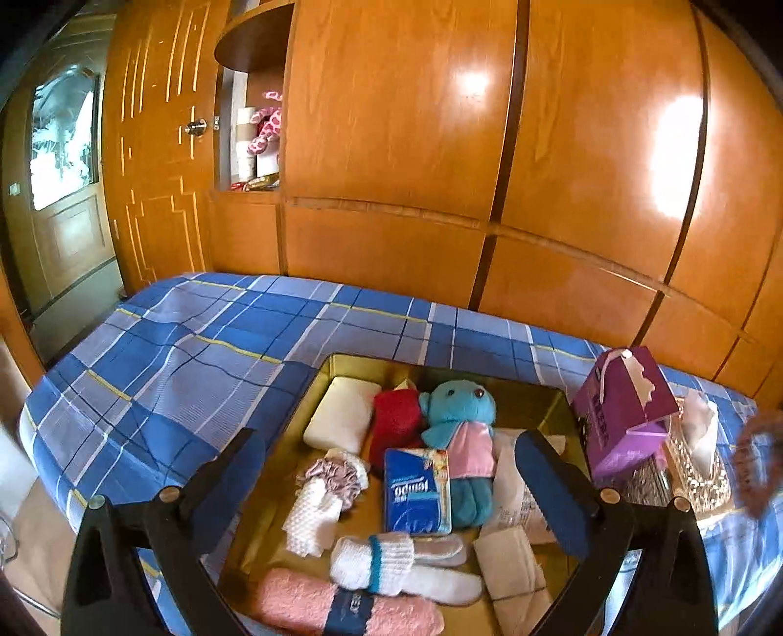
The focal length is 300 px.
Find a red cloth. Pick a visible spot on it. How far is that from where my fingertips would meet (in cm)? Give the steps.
Where the fingertips would meet: pixel (388, 419), depth ≈ 13.1 cm
Red cloth: pixel (398, 414), depth ≈ 28.8 cm
Forward = object depth - fingertip depth = 28.8 - 13.1 = 15.7 cm
Right of the fingertips ≈ 0.9 cm
Down from the fingertips ≈ 3.6 cm
Total distance = √(forward² + right² + down²) = √(15.7² + 0.9² + 3.6²) = 16.1 cm
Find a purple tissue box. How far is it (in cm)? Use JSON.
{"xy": [626, 431], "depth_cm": 17.8}
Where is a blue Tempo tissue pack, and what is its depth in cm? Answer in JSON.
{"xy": [417, 473], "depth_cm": 22.6}
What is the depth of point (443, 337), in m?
0.455
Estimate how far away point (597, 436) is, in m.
0.219
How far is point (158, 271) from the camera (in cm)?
114.3
